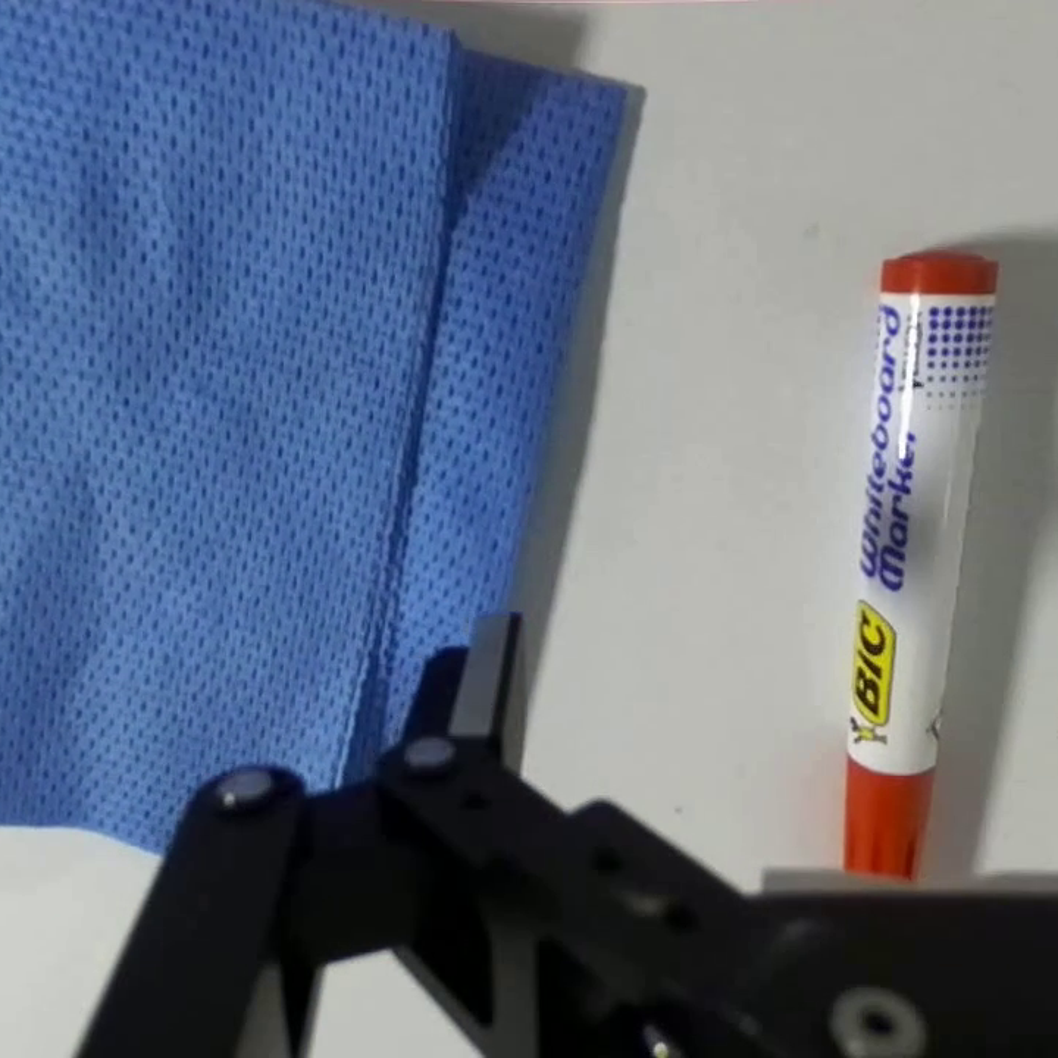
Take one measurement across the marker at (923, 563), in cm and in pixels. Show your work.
Actual size ≈ 1.8 cm
Opposite edges: (858, 555), (959, 568)
Size in the image = √((959 - 858)² + (568 - 555)²) = 102 px
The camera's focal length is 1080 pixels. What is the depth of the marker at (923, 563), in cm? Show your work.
Depth = focal length · actual size / size in the image = 1080 · 1.8 / 102 = 19.1 cm
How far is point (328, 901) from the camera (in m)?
0.106
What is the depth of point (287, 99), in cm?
19.8
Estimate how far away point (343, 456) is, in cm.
22.3
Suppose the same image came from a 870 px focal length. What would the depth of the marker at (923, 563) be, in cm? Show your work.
Depth = focal length · actual size / size in the image = 870 · 1.8 / 102 = 15.4 cm
